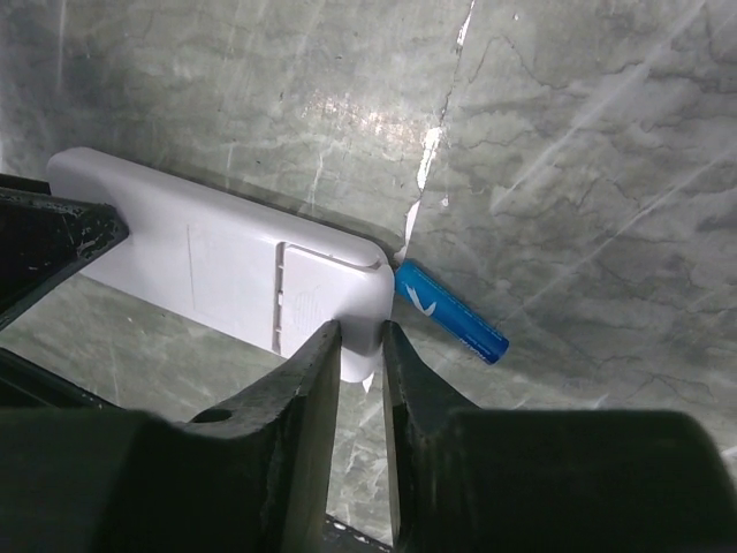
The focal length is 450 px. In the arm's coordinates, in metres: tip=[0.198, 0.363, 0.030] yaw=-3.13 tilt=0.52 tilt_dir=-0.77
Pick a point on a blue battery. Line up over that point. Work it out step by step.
Blue battery: pixel (416, 287)
Going straight down, the gripper lands at: (360, 330)
Offset right in the image ≈ 0.016 m
Offset up in the image ≈ 0.015 m
Image right, in the arm's axes = (cos(yaw), sin(yaw)) = (cos(-3.13), sin(-3.13)) = (-1.000, -0.012)
Image up, in the arm's axes = (-sin(yaw), cos(yaw)) = (0.012, -1.000)
Move = offset right × image right + offset up × image up = 0.016 × (-1.000, -0.012) + 0.015 × (0.012, -1.000) = (-0.016, -0.015) m
Target = tip + move = (0.198, 0.363) + (-0.016, -0.015) = (0.182, 0.348) m
Length of the move = √((-0.016)² + (-0.015)²) = 0.022 m
Lined up before moving (within 0.02 m)? 0.022 ≥ 0.02, so no
